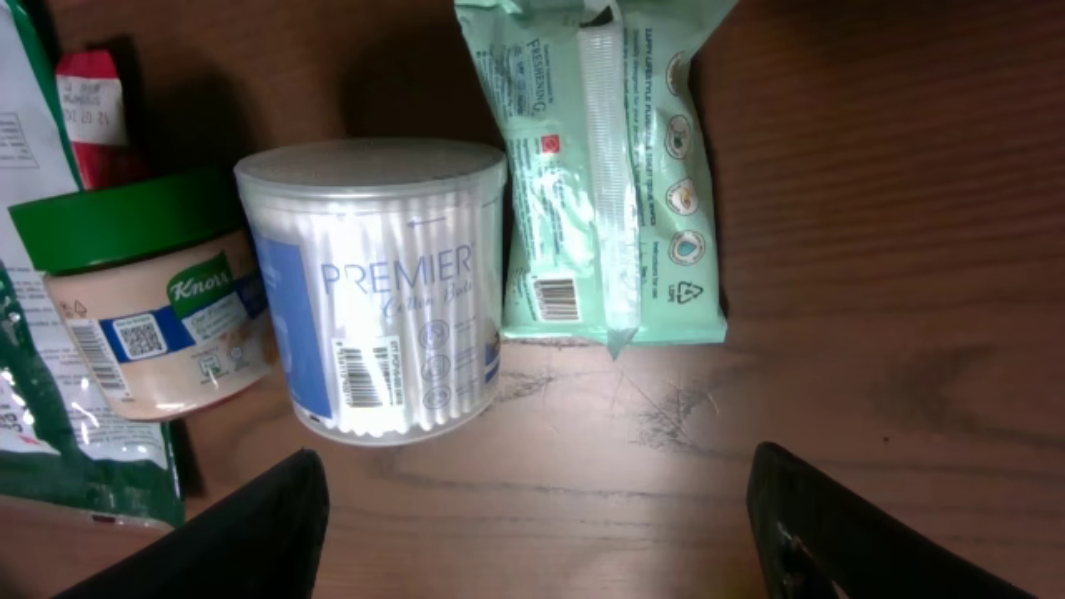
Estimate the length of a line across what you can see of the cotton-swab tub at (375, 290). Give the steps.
Actual size ~ 6.9 cm
Opposite edges: (267, 292), (500, 292)
Apparent size = 500 - 267 = 233 px
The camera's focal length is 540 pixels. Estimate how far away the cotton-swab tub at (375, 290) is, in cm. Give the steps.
Depth = focal length * actual size / apparent size = 540 * 6.9 / 233 = 16.0 cm
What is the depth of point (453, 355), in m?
0.165
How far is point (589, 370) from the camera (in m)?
0.228
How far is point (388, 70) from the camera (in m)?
0.196
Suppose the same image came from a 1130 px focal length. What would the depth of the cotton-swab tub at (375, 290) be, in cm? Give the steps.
Depth = focal length * actual size / apparent size = 1130 * 6.9 / 233 = 33.5 cm
